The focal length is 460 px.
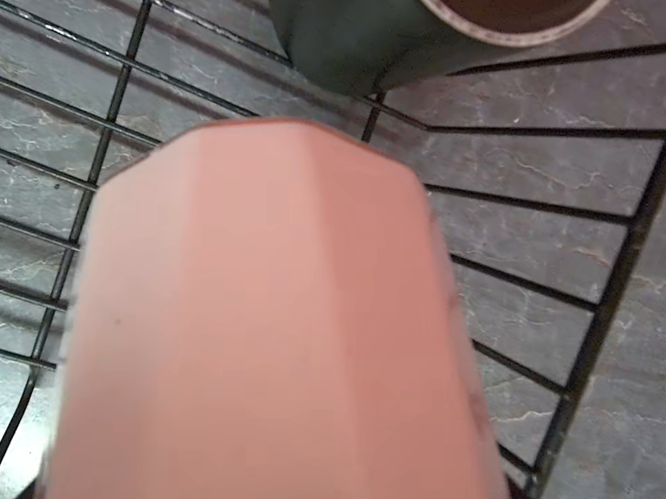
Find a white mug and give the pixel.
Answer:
[265, 363]

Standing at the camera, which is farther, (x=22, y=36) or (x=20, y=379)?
(x=20, y=379)

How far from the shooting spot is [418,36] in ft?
0.405

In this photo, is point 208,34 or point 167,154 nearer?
point 167,154

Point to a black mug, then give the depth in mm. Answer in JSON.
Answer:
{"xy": [358, 9], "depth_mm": 129}

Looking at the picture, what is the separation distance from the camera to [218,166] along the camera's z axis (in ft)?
0.239

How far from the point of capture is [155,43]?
0.199m

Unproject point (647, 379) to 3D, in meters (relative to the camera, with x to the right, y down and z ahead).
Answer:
(0.194, 0.076, 0.333)

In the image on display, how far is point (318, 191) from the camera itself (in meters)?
0.075

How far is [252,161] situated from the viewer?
0.244 ft

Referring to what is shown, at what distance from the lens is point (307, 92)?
0.227 meters

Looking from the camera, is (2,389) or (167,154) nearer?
(167,154)

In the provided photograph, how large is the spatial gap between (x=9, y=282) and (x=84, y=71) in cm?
9.7

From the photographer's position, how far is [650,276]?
0.320 meters

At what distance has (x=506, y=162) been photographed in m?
0.273

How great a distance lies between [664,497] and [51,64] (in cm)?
44.4

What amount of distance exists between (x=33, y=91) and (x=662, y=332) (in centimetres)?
38.1

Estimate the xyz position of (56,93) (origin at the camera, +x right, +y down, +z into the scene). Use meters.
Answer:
(-0.123, -0.065, 0.187)

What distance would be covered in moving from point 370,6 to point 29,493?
131mm
